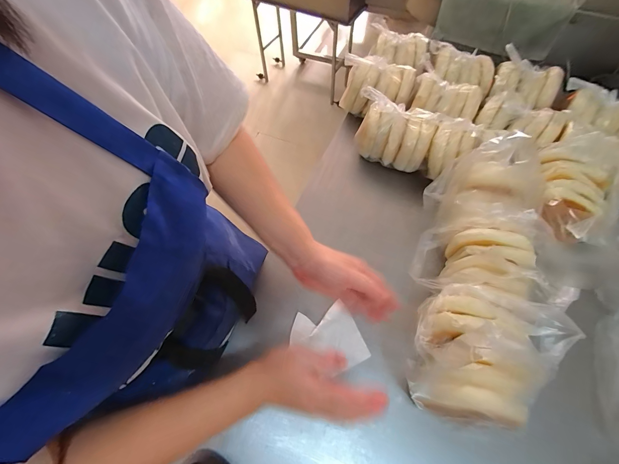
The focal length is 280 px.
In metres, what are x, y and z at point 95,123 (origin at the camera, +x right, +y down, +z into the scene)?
(-0.133, -0.067, 0.176)

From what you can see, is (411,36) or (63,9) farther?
(411,36)

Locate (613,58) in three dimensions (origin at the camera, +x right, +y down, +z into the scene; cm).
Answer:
(81.7, -46.4, 76.2)

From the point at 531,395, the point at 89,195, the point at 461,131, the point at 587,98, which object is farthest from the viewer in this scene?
the point at 587,98

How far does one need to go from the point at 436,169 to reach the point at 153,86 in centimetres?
57.1

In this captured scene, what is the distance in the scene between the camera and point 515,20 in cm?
79.6

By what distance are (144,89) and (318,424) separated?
51.7 centimetres

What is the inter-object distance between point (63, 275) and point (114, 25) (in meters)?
0.16

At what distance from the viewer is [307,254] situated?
1.183 ft

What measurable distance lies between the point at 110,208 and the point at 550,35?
1.14 meters

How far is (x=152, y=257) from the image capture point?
0.20 m

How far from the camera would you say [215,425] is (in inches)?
12.30

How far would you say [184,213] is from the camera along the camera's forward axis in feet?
0.79

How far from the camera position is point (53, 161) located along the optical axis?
0.16 metres

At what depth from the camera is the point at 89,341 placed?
0.572ft

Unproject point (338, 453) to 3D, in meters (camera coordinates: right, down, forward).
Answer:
(0.045, 0.344, 0.441)

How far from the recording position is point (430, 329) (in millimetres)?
428

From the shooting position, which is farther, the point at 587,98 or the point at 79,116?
the point at 587,98

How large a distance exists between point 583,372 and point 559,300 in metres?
0.23

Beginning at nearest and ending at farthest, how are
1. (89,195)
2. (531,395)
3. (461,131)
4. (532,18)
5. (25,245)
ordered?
(25,245)
(89,195)
(531,395)
(461,131)
(532,18)

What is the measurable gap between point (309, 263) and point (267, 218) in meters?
0.08

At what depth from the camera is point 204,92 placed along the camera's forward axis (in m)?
0.29
